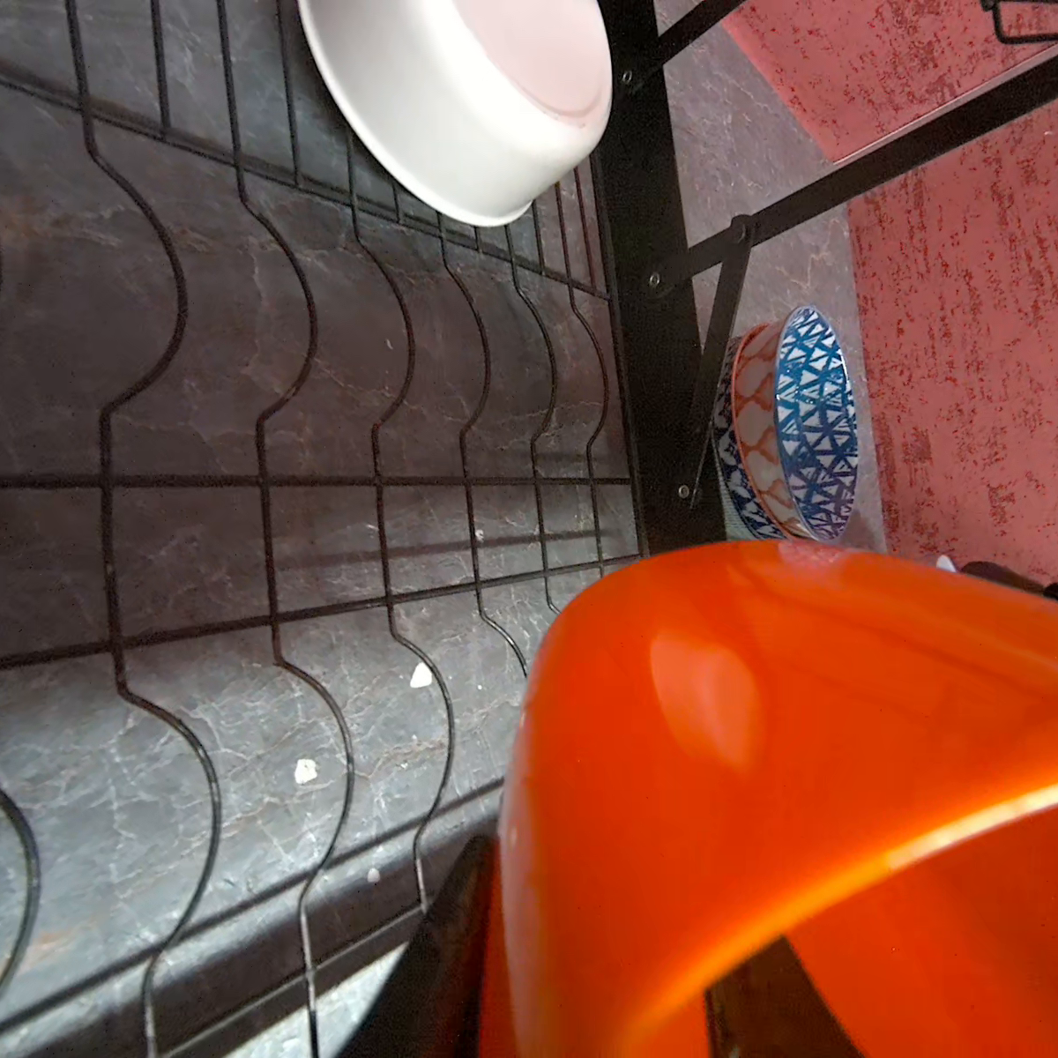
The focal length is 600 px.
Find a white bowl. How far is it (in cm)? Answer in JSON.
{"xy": [472, 85], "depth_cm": 18.7}
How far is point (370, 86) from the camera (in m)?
0.193
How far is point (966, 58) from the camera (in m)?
0.614
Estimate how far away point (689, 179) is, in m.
0.436
